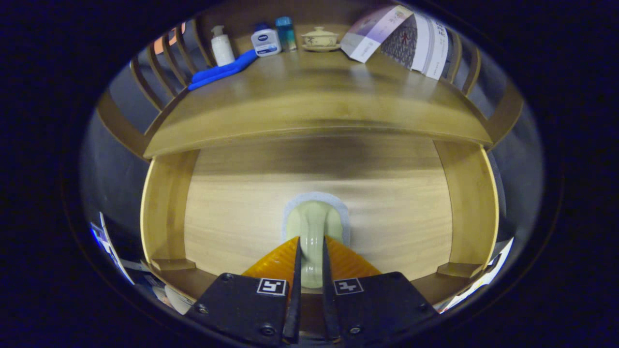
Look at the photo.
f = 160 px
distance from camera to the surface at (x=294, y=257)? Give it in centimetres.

10.1 cm

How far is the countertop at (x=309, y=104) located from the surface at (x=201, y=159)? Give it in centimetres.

24.7 cm

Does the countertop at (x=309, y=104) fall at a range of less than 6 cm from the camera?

no

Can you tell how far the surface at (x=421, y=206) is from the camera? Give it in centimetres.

19.0 cm

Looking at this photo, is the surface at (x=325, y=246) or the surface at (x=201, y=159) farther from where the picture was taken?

the surface at (x=201, y=159)

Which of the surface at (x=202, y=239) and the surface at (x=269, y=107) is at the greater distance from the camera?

the surface at (x=202, y=239)

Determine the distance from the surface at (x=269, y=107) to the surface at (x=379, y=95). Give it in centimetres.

11.7 cm

